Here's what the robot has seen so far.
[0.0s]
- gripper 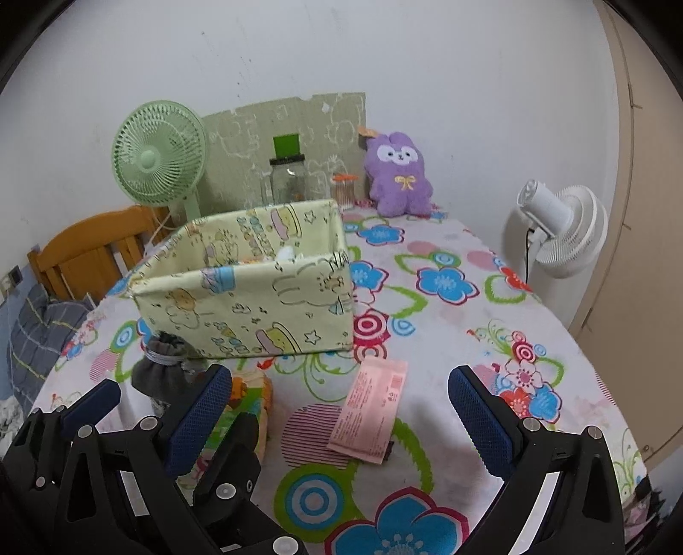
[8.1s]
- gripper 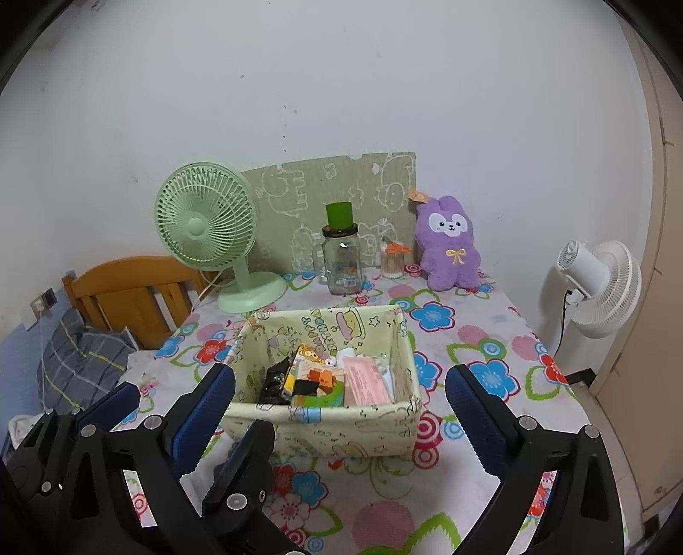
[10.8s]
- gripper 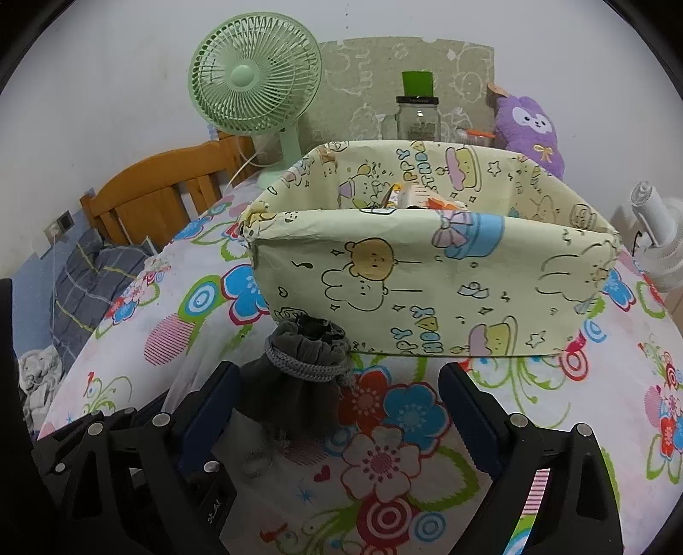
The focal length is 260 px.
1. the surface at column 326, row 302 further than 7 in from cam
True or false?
false
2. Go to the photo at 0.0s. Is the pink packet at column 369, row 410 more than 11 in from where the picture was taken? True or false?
false
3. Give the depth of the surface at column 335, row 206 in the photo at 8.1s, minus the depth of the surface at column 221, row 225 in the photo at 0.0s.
7.2 in
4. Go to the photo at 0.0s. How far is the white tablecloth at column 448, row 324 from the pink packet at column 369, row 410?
5.1 in
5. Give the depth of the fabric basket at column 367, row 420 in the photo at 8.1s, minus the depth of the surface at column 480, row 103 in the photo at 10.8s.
-7.4 in
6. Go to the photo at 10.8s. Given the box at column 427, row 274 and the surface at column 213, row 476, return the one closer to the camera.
the surface at column 213, row 476
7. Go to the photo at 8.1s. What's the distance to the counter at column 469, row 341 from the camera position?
14.9 in
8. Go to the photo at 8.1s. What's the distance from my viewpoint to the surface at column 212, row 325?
19.8 in
